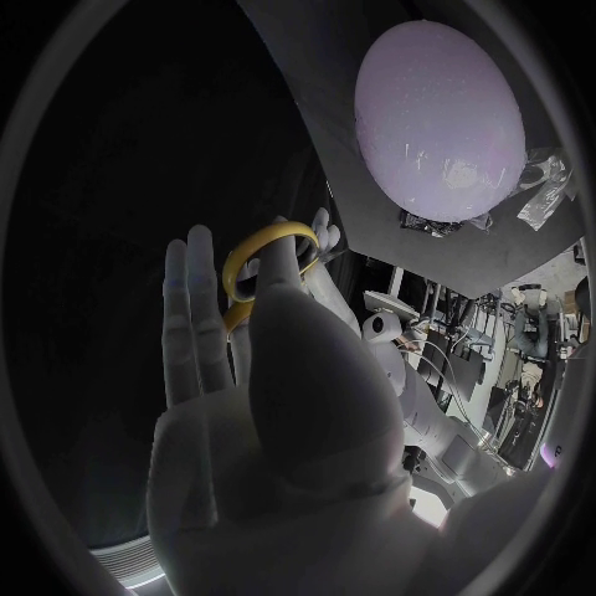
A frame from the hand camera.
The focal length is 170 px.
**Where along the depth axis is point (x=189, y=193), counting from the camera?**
0.397 meters

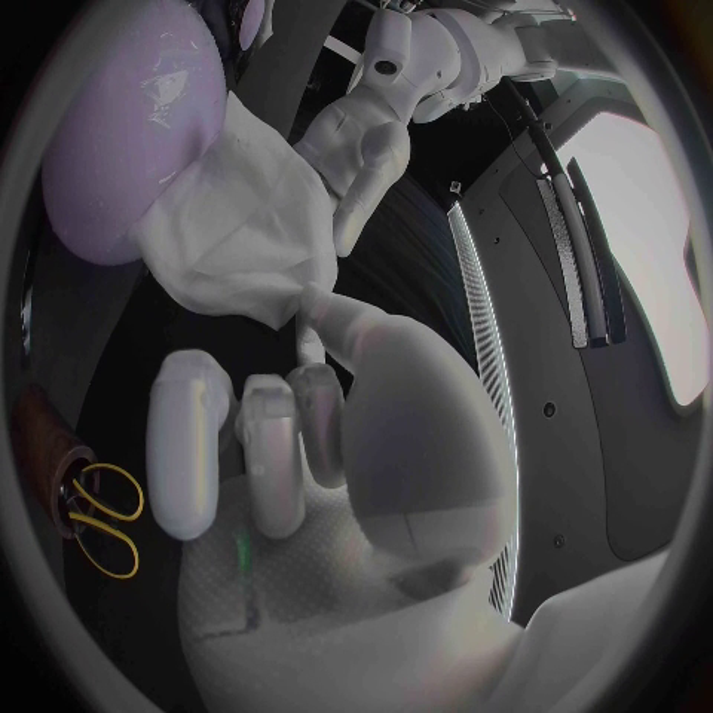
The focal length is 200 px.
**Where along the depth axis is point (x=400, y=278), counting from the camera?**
1.191 meters

